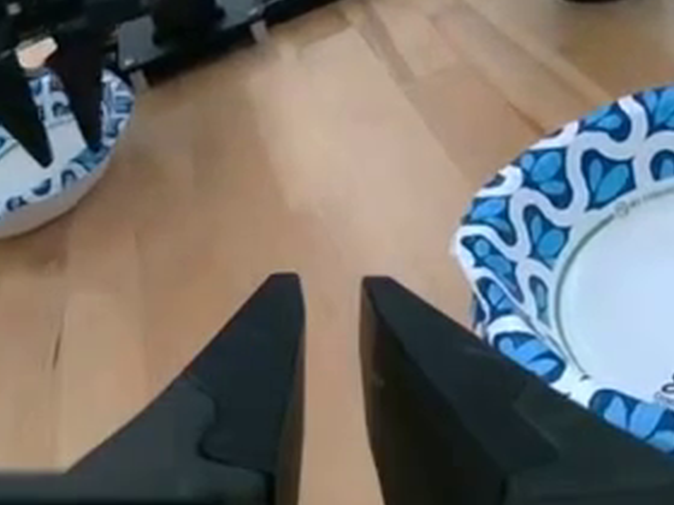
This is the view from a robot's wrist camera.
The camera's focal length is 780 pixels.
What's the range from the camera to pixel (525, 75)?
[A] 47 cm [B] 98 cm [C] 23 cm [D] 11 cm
A
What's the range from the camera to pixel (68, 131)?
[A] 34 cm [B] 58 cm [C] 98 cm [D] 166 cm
B
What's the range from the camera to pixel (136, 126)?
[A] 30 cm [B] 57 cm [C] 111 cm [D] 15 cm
B
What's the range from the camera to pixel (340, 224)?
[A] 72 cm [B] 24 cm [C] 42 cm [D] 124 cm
C
